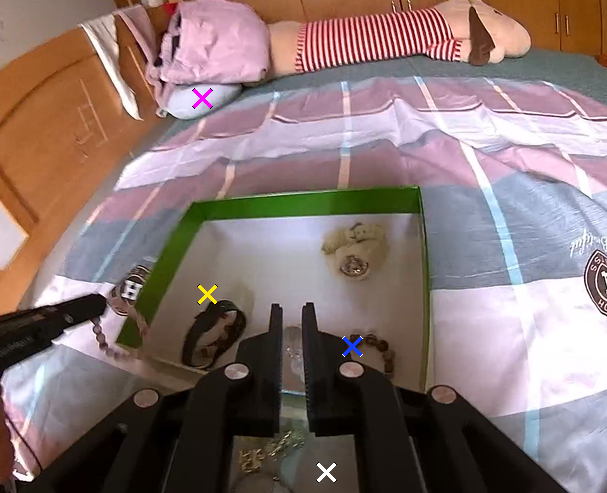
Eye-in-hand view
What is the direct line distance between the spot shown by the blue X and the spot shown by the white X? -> 12 cm
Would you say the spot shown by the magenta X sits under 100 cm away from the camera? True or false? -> true
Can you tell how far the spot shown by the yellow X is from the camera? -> 35 cm
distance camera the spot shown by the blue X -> 26 cm
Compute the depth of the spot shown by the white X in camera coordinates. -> 19 cm
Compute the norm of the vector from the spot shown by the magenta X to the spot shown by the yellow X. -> 68 cm
